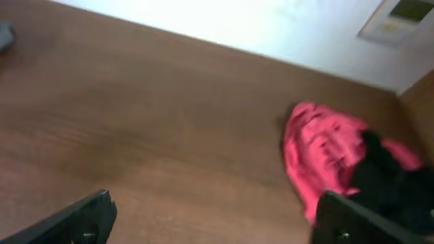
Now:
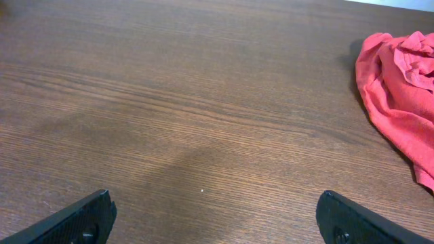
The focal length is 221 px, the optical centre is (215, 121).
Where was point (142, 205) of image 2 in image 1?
[130, 226]
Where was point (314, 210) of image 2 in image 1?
[237, 232]
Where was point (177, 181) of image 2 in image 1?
[153, 211]
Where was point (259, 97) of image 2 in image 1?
[214, 149]
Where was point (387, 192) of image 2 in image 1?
[284, 221]
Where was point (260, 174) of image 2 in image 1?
[207, 207]
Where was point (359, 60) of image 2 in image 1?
[288, 124]
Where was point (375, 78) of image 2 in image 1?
[292, 142]
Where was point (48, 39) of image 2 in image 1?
[57, 87]
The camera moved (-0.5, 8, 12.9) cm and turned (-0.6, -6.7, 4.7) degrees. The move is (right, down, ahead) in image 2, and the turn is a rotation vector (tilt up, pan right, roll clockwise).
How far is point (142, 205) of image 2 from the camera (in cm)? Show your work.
Match in image 1: (130, 226)
Lens distortion: small
With the camera's turn undone = (130, 226) rotated by (0.6, 6.7, -4.7) degrees = (167, 225)
Parallax in x = 167 - 142 = 25 px
Pixels from centre = 167 - 215 = -48 px
Depth = (focal length × move right - pixels from centre × move ahead) / parallax = (221 × (-0.5) - (-48) × 12.9) / 25 = (-110.5 - (-619.2)) / 25 = 508.7 / 25 = 20.3 cm
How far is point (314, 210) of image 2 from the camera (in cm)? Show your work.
Match in image 1: (237, 232)
Lens distortion: small
With the camera's turn undone = (237, 232) rotated by (0.6, 6.7, -4.7) degrees = (272, 228)
Parallax in x = 272 - 314 = -42 px
Pixels from centre = 272 - 215 = 57 px
Depth = (focal length × move right - pixels from centre × move ahead) / parallax = (221 × (-0.5) - 57 × 12.9) / (-42) = (-110.5 - 735.3) / (-42) = -845.8 / (-42) = 20.1 cm
